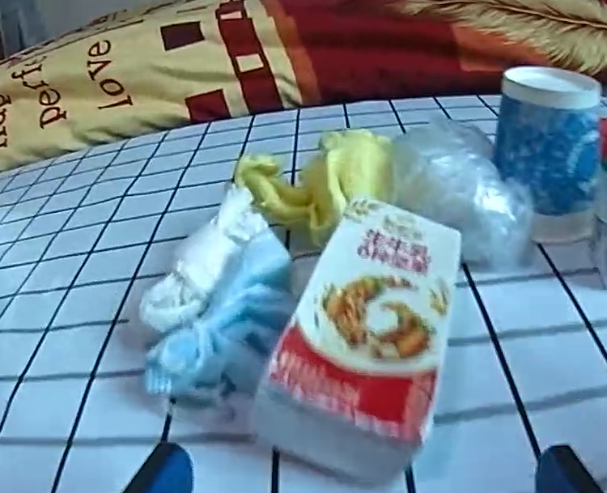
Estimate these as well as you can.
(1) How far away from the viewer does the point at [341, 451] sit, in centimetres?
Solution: around 13.8 cm
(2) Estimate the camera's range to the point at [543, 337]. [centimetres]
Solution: around 18.9 cm
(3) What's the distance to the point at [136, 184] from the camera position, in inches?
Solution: around 15.7 in
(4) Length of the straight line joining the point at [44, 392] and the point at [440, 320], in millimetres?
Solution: around 184 mm
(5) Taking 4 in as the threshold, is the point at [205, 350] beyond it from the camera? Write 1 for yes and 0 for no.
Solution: 1
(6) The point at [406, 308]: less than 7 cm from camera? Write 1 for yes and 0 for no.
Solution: 0
